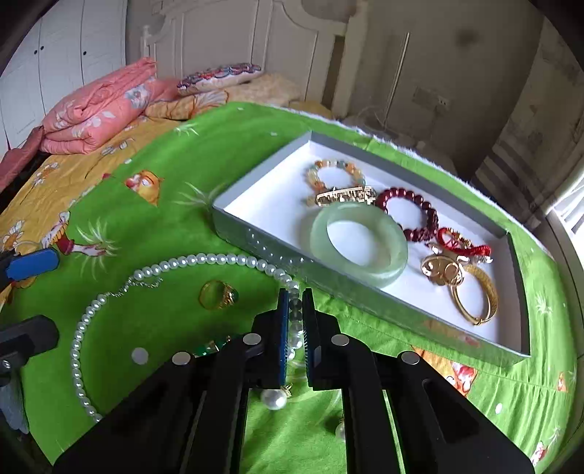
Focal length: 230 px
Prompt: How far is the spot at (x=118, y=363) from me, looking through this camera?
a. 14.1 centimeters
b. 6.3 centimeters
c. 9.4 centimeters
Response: c. 9.4 centimeters

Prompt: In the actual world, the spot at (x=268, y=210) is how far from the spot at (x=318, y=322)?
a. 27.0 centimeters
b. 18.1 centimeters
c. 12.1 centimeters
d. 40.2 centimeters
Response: c. 12.1 centimeters

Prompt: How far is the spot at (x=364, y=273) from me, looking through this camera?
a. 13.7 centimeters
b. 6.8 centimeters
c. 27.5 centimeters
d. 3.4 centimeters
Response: a. 13.7 centimeters

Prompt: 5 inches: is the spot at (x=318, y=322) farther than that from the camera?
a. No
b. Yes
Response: a. No

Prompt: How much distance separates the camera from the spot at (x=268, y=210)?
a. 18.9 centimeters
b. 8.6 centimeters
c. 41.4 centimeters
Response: a. 18.9 centimeters

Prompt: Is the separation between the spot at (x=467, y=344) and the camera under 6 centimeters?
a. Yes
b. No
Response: b. No

